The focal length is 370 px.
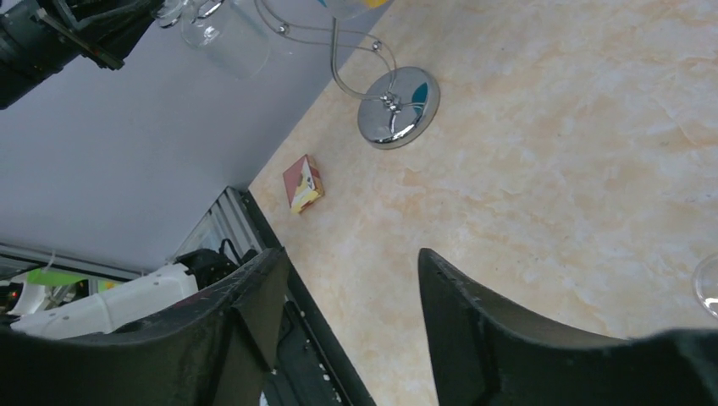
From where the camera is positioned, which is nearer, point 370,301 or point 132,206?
point 370,301

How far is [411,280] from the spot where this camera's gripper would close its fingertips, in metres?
0.357

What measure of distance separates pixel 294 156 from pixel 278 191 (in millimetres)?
79

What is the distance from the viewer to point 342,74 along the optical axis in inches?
28.97

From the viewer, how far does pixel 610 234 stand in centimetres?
37.4

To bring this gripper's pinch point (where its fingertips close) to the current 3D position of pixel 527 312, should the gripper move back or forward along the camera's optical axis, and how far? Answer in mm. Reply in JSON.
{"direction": "back", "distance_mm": 64}

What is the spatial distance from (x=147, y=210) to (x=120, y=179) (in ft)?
0.294

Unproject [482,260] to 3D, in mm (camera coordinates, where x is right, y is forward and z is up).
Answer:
(149, 443, -67)

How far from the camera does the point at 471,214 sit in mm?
472

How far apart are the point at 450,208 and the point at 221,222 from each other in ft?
1.730

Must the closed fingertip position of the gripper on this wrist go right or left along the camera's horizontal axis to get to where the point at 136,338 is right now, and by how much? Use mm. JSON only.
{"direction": "left", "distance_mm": 34}

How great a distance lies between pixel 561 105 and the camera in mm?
452

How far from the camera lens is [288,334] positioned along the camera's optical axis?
578mm

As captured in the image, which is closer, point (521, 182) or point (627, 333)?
point (627, 333)

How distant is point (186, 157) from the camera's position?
0.758 meters

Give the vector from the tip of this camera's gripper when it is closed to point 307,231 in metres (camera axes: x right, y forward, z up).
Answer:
(-0.086, 0.490, -0.025)

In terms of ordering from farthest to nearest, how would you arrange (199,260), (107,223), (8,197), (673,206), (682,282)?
(107,223), (8,197), (199,260), (673,206), (682,282)

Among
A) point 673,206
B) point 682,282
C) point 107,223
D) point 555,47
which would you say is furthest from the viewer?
point 107,223

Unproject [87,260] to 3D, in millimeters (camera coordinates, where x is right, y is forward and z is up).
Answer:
(-574, 765, -117)

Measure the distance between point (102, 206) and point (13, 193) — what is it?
0.430 feet

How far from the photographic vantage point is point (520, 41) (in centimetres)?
51.9

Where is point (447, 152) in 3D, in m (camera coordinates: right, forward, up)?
(0.127, 0.527, 0.076)

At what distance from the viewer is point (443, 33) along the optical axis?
2.013 feet

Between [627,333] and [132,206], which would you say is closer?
[627,333]

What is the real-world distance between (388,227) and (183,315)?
46.8cm

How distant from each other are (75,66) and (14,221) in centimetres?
31.4

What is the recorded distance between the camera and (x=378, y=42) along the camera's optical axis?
0.692 metres
